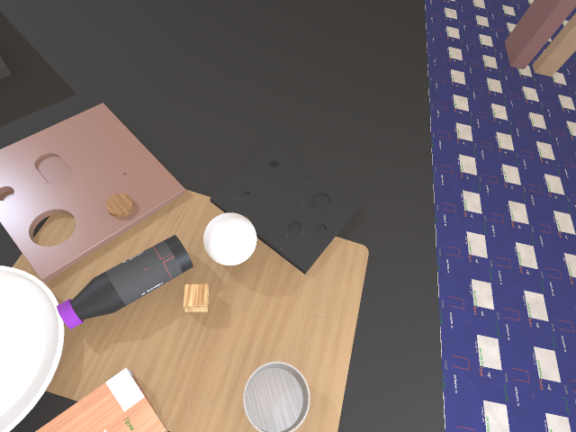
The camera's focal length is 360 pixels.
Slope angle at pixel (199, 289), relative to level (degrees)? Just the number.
1
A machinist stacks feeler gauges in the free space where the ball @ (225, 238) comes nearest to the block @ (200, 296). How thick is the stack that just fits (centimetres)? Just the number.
2.9
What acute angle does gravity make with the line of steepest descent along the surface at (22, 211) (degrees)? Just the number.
90
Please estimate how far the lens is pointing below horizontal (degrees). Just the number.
59
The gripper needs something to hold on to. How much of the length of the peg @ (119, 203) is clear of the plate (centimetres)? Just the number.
0.8
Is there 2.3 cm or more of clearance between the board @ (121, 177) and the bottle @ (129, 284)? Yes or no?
yes
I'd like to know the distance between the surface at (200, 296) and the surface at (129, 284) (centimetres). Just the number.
7.9
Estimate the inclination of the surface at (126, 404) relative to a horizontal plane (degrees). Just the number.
19
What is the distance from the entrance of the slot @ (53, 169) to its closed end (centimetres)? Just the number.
0.5
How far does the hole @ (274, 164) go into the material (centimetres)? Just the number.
0.6
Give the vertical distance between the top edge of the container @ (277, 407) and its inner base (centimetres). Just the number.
2.5
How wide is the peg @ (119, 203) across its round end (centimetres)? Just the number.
3.3
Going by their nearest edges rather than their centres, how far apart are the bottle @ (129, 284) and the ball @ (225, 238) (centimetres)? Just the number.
2.1
